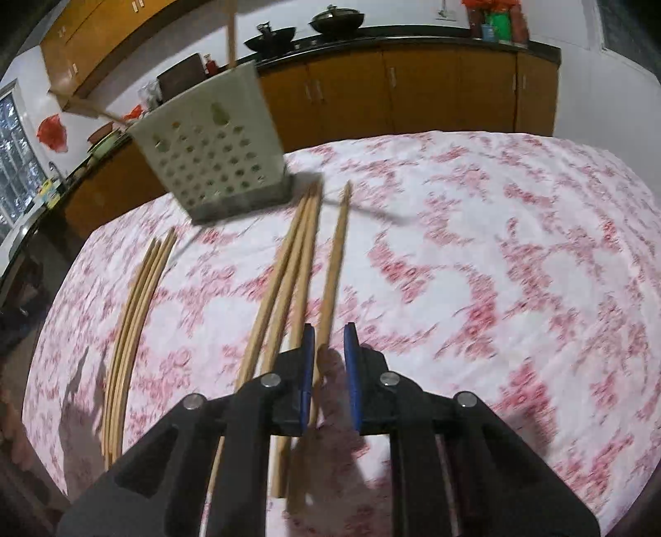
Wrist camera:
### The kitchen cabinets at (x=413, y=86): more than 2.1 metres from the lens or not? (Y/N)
N

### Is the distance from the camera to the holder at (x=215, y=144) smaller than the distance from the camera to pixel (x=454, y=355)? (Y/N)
N

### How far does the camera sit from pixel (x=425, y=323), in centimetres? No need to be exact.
14 centimetres

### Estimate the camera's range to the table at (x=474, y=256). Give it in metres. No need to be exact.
0.16 metres

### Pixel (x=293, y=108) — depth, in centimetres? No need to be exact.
113 centimetres

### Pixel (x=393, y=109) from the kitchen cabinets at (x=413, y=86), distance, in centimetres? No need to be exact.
18 centimetres

